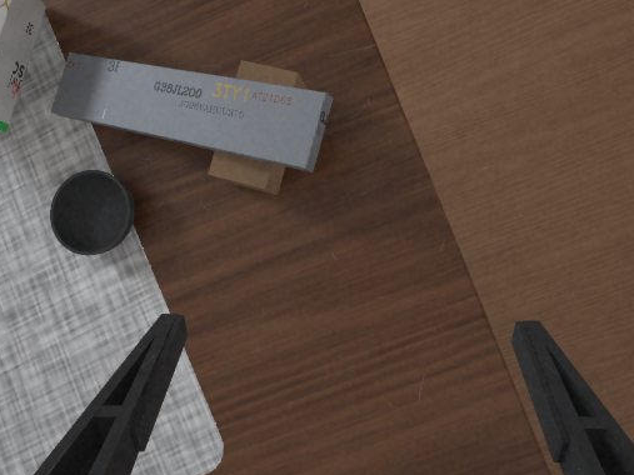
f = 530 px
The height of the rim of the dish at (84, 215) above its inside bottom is 11 mm.
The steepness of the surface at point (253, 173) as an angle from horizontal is 0°.
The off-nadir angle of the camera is 10°.
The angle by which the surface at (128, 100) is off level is 14°.
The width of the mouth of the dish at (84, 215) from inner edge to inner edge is 50 mm.
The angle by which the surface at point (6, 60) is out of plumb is 18°.
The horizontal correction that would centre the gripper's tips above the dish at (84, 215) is 188 mm.
